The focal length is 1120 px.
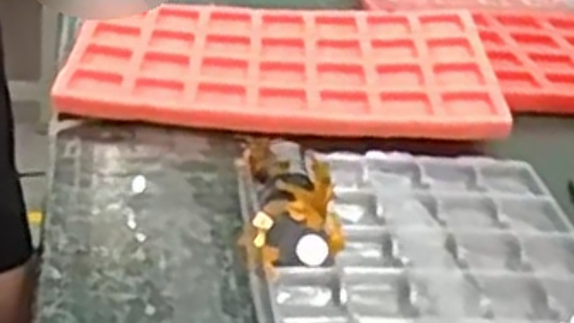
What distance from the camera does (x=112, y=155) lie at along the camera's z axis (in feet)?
3.82

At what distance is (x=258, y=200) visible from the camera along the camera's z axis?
1026 mm

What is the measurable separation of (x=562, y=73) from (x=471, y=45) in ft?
0.46

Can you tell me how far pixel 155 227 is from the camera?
1040 millimetres

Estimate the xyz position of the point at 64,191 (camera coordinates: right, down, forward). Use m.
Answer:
(-0.216, 0.029, 1.092)

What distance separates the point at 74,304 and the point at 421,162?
1.349 ft

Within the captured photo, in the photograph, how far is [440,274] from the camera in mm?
976

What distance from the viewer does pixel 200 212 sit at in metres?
1.07

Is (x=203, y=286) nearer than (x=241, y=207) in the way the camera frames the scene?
Yes

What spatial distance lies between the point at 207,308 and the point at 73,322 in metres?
0.11

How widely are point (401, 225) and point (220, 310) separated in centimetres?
20.5

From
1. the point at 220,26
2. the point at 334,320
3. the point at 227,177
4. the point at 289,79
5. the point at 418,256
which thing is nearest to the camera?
the point at 334,320

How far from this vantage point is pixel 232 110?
123.6cm

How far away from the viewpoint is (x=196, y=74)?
51.19 inches

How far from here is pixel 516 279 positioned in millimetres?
983

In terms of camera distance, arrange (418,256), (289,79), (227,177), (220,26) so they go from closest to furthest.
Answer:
(418,256) < (227,177) < (289,79) < (220,26)

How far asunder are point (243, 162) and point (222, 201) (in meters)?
0.04

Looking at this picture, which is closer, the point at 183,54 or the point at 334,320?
the point at 334,320

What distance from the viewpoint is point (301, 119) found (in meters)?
1.23

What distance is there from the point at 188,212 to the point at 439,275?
250mm

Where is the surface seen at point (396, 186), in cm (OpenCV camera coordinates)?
(10.8, 2.4, 111.0)

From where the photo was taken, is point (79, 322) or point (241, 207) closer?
point (79, 322)

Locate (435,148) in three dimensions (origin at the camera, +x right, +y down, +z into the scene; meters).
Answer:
(0.161, -0.014, 1.214)
